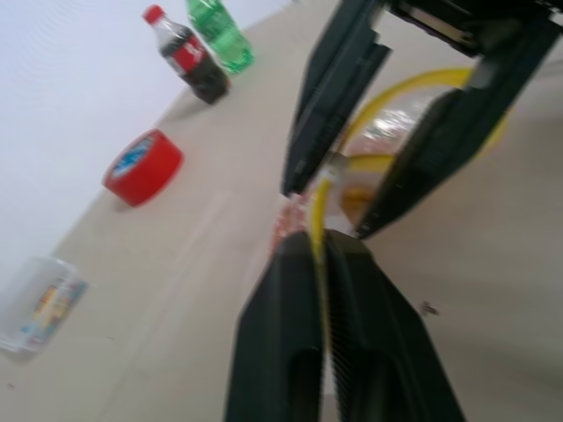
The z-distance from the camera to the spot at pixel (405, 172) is ten centimetres.
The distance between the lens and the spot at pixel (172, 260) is thirty-three centimetres.
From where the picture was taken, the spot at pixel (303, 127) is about ten centimetres away.
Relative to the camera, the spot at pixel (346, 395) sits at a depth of seven centimetres.
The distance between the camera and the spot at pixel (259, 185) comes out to thirty-two centimetres.
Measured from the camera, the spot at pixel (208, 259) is twenty-nine centimetres away.
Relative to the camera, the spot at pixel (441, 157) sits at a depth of ten centimetres.
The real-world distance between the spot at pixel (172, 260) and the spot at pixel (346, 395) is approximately twenty-eight centimetres.
